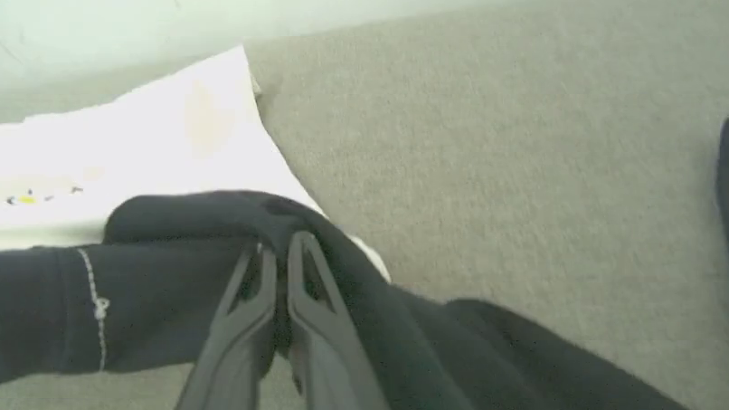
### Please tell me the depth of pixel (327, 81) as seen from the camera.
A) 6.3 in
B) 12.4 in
B)

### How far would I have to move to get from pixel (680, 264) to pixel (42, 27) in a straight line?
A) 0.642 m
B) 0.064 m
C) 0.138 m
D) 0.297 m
A)

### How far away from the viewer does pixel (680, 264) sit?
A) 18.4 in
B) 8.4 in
B)

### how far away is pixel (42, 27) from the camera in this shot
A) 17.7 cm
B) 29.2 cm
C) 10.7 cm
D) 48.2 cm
D)

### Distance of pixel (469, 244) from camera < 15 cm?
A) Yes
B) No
B)

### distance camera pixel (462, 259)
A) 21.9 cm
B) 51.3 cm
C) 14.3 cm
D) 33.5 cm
A)

